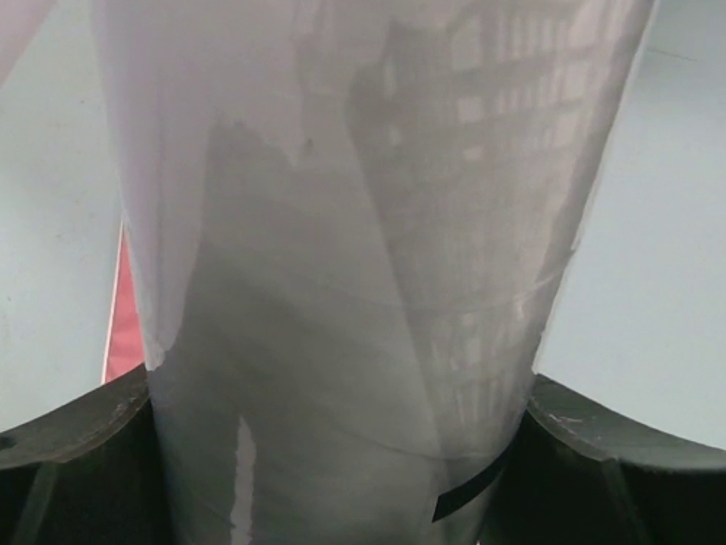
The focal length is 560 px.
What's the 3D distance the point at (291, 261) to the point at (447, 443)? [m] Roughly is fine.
About 0.04 m.
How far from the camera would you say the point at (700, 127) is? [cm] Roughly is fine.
About 32 cm.
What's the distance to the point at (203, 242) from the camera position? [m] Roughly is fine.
About 0.06 m.
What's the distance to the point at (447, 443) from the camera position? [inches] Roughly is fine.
About 3 in.
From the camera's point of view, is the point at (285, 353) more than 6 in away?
No.
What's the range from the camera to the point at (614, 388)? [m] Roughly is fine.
About 0.30 m.
